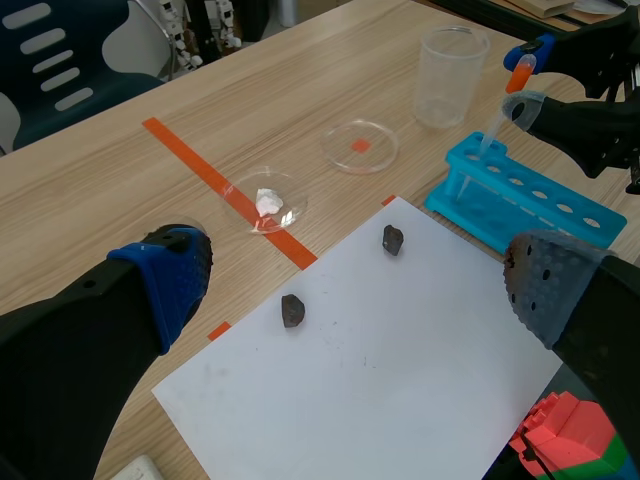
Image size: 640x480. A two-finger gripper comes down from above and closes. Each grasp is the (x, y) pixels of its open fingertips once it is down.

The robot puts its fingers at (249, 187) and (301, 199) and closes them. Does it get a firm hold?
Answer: No

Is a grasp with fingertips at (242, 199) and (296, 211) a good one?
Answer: Yes

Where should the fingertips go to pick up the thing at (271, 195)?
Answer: [[247, 209], [292, 201]]

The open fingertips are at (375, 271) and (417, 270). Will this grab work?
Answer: No

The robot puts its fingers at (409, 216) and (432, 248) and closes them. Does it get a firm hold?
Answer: No

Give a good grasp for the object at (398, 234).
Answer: [[371, 245], [412, 243]]

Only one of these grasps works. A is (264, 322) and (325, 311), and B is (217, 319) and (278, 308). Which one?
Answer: A

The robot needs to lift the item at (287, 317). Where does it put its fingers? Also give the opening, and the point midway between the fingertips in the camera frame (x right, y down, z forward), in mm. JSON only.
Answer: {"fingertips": [[271, 317], [317, 310]], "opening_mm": 40, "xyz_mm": [-25, 57, 336]}

